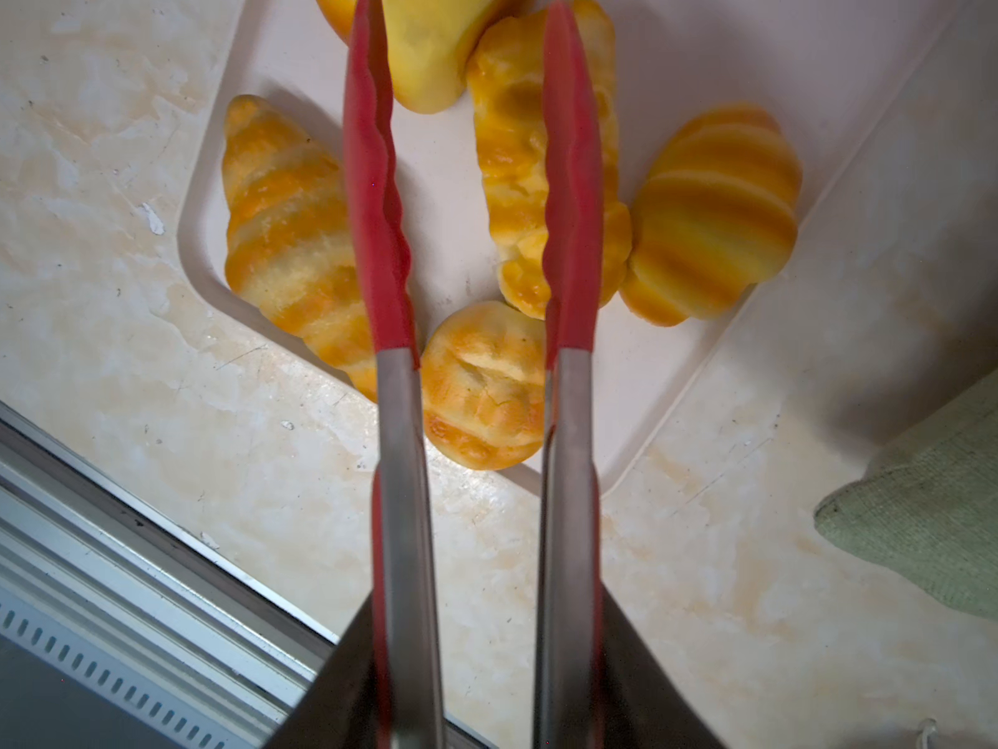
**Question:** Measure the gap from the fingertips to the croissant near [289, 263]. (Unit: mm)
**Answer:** 150 mm

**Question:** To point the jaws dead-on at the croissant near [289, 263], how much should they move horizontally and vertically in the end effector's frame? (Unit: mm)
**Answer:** left by 84 mm, then up by 45 mm

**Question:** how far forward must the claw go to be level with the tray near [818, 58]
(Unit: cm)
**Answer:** 17.1 cm

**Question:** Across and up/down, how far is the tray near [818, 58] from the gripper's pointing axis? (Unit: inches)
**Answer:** right by 6.0 in, then up by 4.8 in

